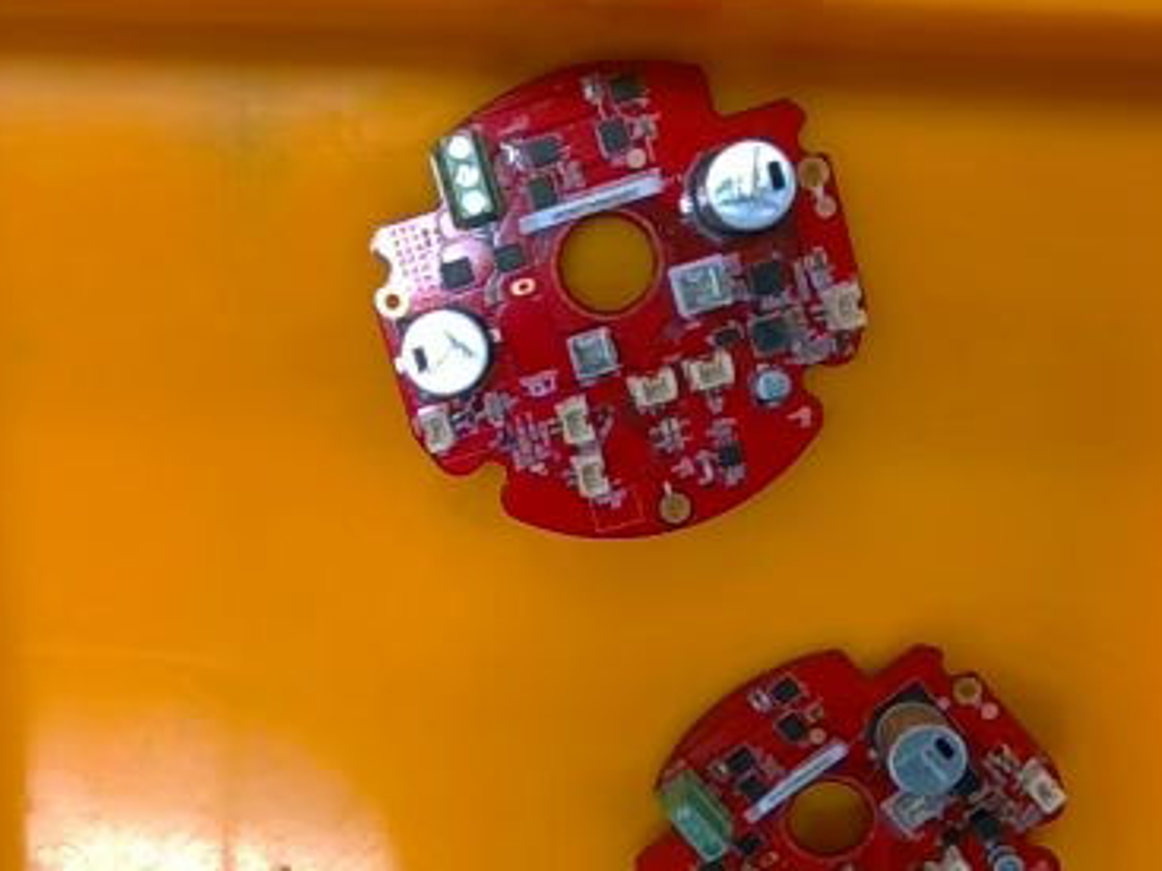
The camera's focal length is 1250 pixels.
Now determine: the yellow bin or the circuit board near (751, 254), which is farther from the camera?
the yellow bin
What would you say the width of the circuit board near (751, 254) is (cm)?
9.1 centimeters
